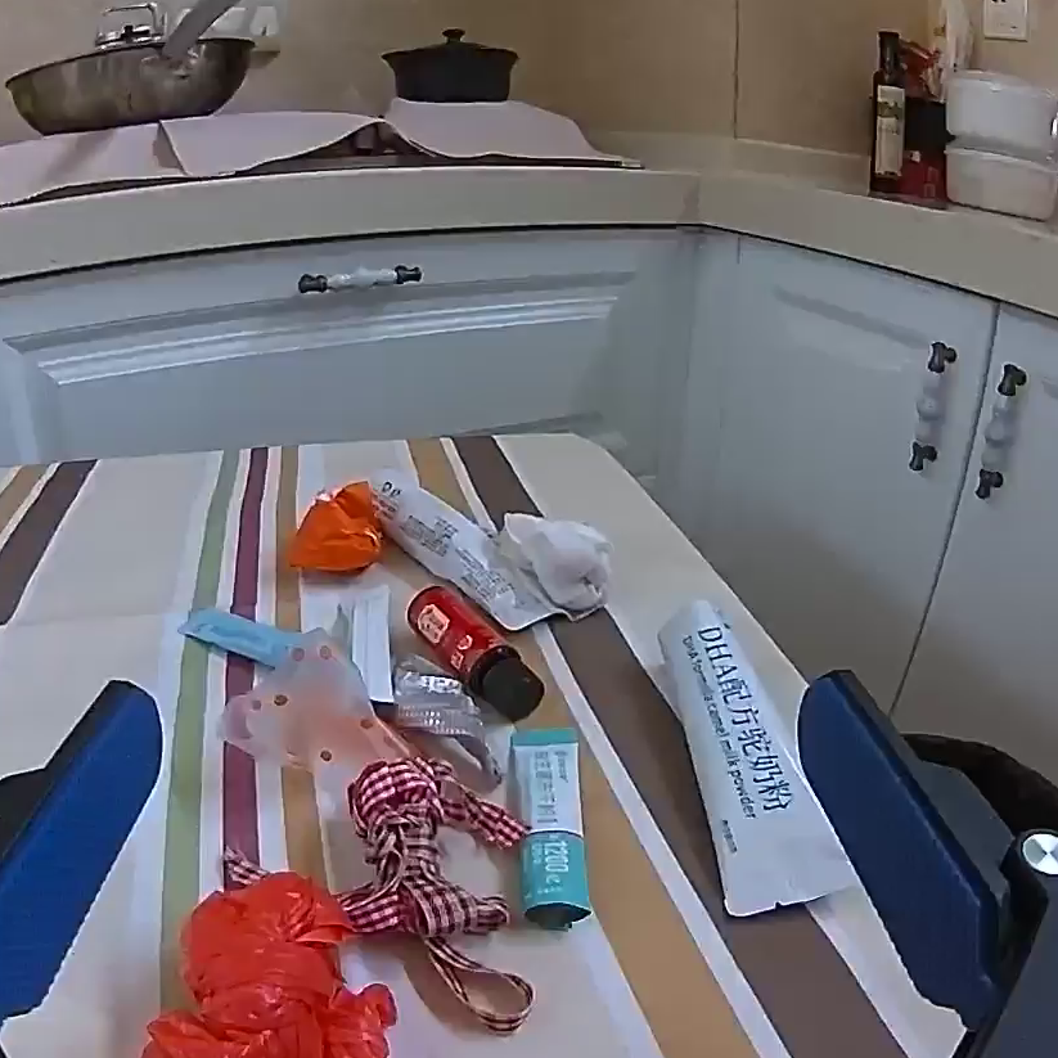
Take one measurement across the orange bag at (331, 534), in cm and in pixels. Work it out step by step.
Real size ≈ 3.7 cm
Endpoints: (322, 497), (341, 573)
Size in pixels = sqrt((341 - 322)^2 + (573 - 497)^2) = 78 px
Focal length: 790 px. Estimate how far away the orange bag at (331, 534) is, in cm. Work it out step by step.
Distance from the camera = focal length * real size / size in pixels = 790 * 3.7 / 78 = 37.5 cm
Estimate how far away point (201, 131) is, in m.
0.728
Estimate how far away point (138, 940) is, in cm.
18.6
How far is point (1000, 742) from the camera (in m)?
0.587
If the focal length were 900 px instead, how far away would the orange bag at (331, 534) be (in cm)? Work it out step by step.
Distance from the camera = focal length * real size / size in pixels = 900 * 3.7 / 78 = 42.7 cm
